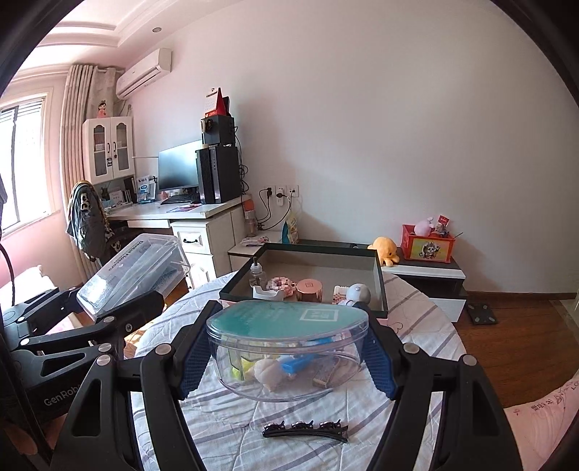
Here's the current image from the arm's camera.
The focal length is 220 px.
<question>How far into the scene is pixel 261,438, counting from the camera?
1. 356 millimetres
2. 178 millimetres</question>
<answer>2.</answer>
<question>What's the distance to pixel 311,318 from the camera position?
1. 91 millimetres
2. 47 millimetres</question>
<answer>1.</answer>
<question>Which one's nearer, pixel 229,138 or pixel 361,371?
1. pixel 361,371
2. pixel 229,138</question>
<answer>1.</answer>
<question>What is the distance between the camera and pixel 375,71?
1. 1030 millimetres
2. 524 millimetres</question>
<answer>1.</answer>
<question>If I'm looking through this camera, how far away is pixel 101,184?
1. 783 millimetres
2. 1683 millimetres</question>
<answer>2.</answer>
<question>Estimate the distance between the camera and pixel 383,187.
1. 1313 millimetres
2. 2449 millimetres</question>
<answer>1.</answer>
<question>What's the as-the-crow-flies distance from pixel 383,187 to pixel 361,371?
1. 1306 millimetres
2. 2348 millimetres
3. 727 millimetres</question>
<answer>1.</answer>
